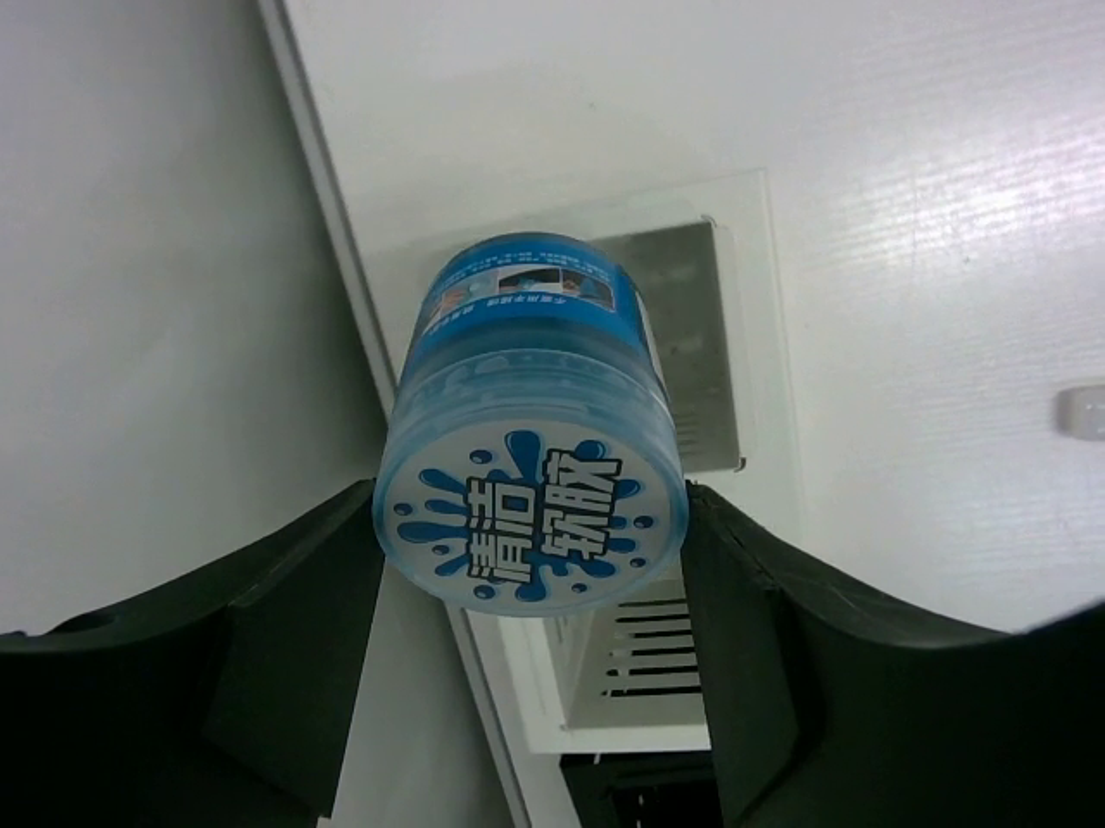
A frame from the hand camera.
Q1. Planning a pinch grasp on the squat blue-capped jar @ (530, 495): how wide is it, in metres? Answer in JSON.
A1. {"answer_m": 0.055}

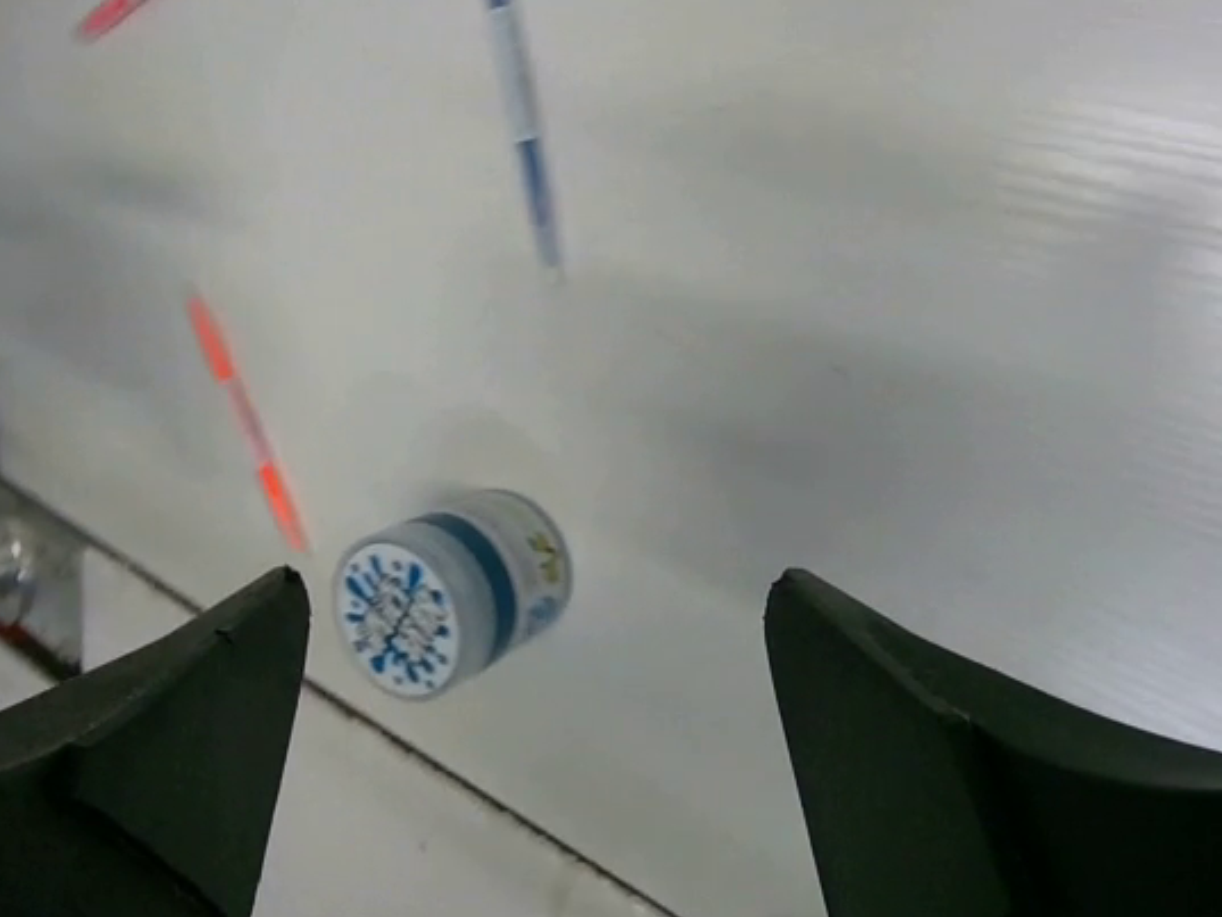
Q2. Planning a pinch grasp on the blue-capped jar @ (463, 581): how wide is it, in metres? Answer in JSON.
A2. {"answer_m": 0.060}

